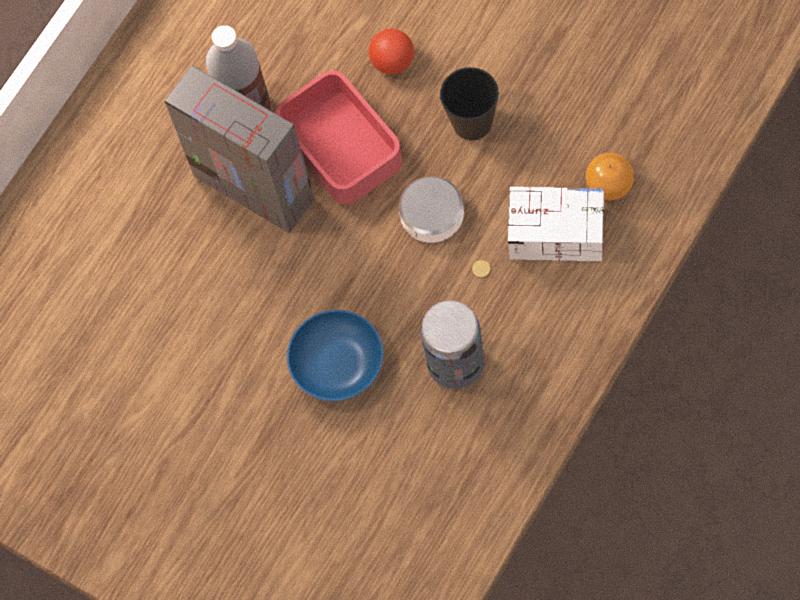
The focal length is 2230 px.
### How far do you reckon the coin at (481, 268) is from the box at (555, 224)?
Somewhere around 0.4 feet.

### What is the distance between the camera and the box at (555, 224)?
9.5 feet.

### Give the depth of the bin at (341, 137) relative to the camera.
Roughly 9.9 feet.

